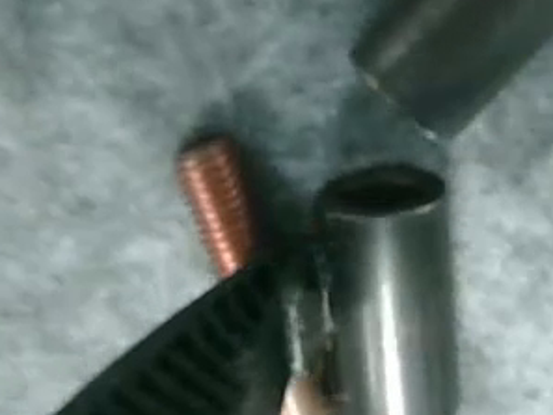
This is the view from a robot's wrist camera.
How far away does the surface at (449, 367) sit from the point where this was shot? 13 cm.
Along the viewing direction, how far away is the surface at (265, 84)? 12 cm.
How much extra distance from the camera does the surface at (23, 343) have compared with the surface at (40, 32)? 2 cm.
